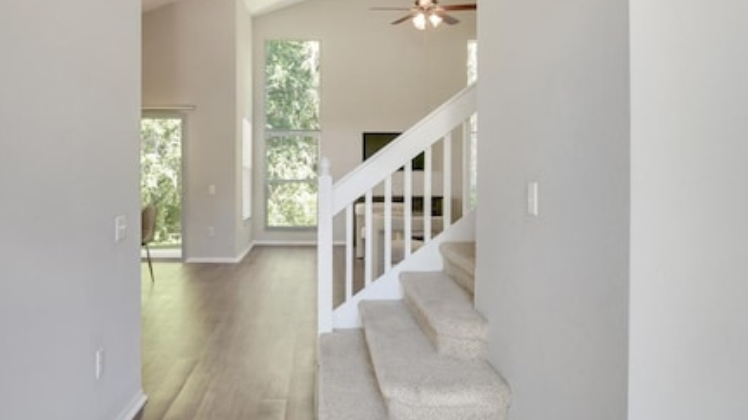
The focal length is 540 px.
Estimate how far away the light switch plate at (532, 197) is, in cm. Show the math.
Edge pixels: (533, 181), (533, 216)
Actual size ~ 12.8 cm
Apparent size = 216 - 181 = 35 px
Depth = focal length * actual size / apparent size = 540 * 12.8 / 35 = 197.5 cm
